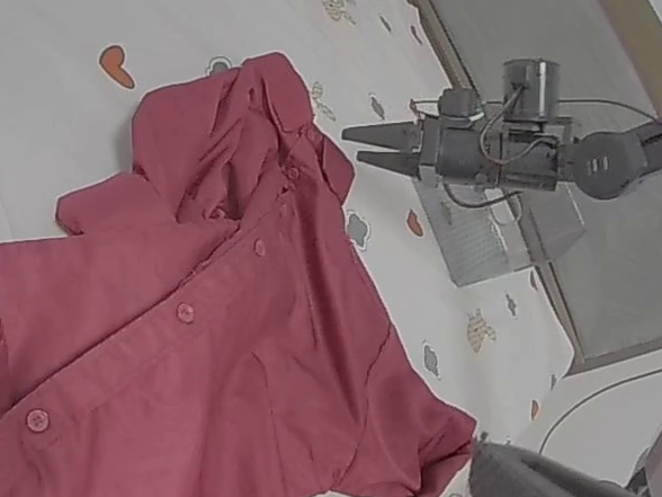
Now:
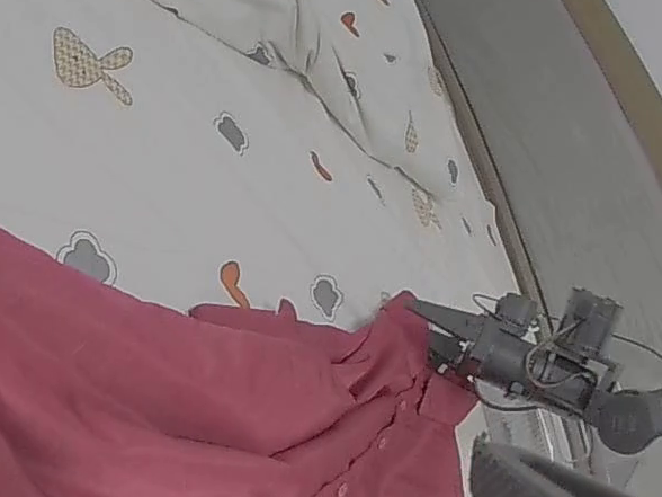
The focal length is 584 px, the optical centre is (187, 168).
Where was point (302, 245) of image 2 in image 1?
[193, 33]
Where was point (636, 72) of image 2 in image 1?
out of view
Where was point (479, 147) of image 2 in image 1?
out of view
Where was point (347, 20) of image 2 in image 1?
out of view
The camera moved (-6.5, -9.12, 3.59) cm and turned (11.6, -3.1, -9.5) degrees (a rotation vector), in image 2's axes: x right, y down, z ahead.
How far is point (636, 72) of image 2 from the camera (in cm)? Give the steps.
In image 1: out of view, so can't triangulate
Depth by eye ≈ 106.1 cm
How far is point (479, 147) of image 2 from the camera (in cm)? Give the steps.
In image 1: out of view, so can't triangulate
Depth by eye ≈ 124.4 cm
